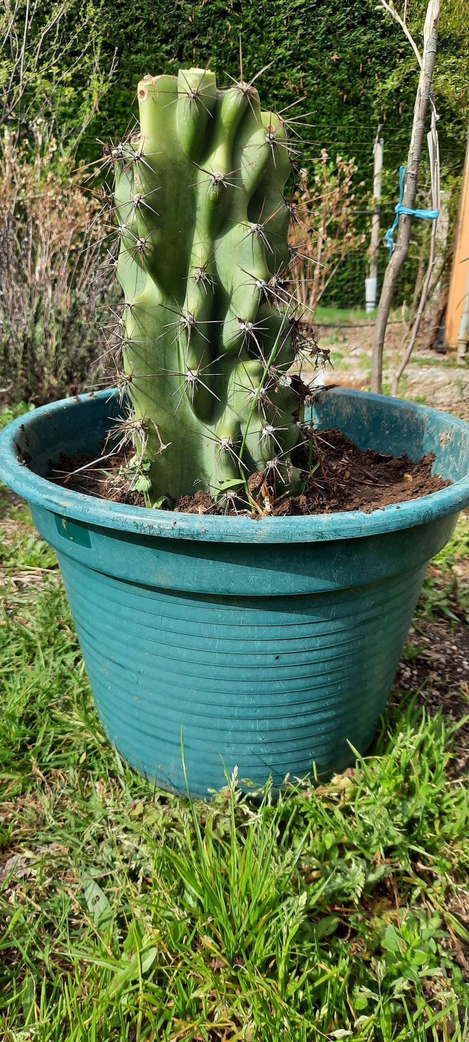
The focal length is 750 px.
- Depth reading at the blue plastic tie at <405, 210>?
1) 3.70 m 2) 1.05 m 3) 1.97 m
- 3) 1.97 m
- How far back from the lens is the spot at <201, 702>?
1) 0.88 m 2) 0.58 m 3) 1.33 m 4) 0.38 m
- 3) 1.33 m
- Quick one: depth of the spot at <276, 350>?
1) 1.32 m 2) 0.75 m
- 1) 1.32 m
